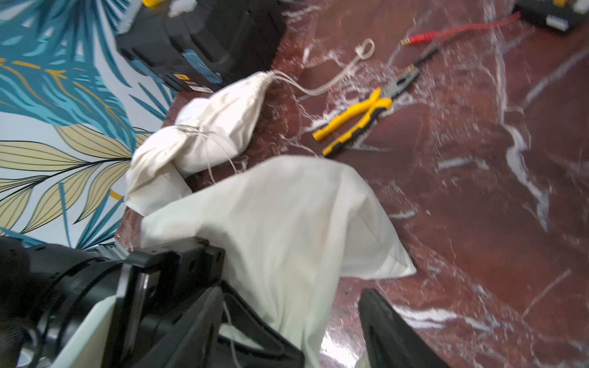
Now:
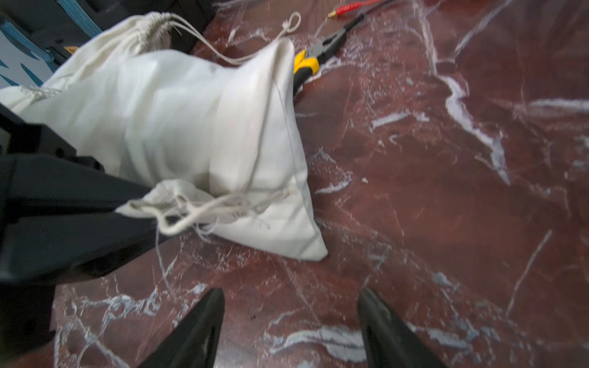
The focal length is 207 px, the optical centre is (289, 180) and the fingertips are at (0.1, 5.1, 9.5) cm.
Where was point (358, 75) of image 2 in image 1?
[428, 115]
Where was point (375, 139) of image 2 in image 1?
[440, 179]
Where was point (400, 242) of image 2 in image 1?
[451, 261]
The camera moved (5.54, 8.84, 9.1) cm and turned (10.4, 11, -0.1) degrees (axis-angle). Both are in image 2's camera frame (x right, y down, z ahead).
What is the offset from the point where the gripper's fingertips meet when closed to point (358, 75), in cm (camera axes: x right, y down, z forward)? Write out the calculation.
Same point in image 1: (428, 115)
Lens distortion: small
With the camera's turn undone = (428, 115) rotated by (-10.4, -11, 0.1) degrees = (373, 159)
Parallax in y = 159 - 75 = 84 px
Pixels from centre = 159 - 180 = -21 px
Depth = (focal length * move down - pixels from centre * move ahead) / parallax = (207 * 8.84 - (-21) * 9.1) / 84 = (1829.88 - (-191.1)) / 84 = 2020.98 / 84 = 24.1 cm
Right of the camera ≈ 8.0 cm
Down from the camera ≈ -11.3 cm
Offset = (right, down, depth) - fingertips = (8.0, -11.3, 24.1) - (0.1, 5.1, 9.5) = (7.9, -16.4, 14.6) cm
If I closed now, would that point be between the fingertips? no
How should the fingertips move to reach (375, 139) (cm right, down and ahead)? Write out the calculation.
Same point in image 1: (440, 179)
Lens distortion: small
With the camera's turn undone = (440, 179) rotated by (-10.4, -11, 0.1) degrees = (388, 215)
Parallax in y = 215 - 139 = 76 px
Pixels from centre = 215 - 180 = 35 px
Depth = (focal length * move down - pixels from centre * move ahead) / parallax = (207 * 8.84 - 35 * 9.1) / 76 = (1829.88 - 318.5) / 76 = 1511.38 / 76 = 19.9 cm
Right of the camera ≈ 8.3 cm
Down from the camera ≈ -3.7 cm
Offset = (right, down, depth) - fingertips = (8.3, -3.7, 19.9) - (0.1, 5.1, 9.5) = (8.2, -8.8, 10.4) cm
If I closed now, would that point be between the fingertips? no
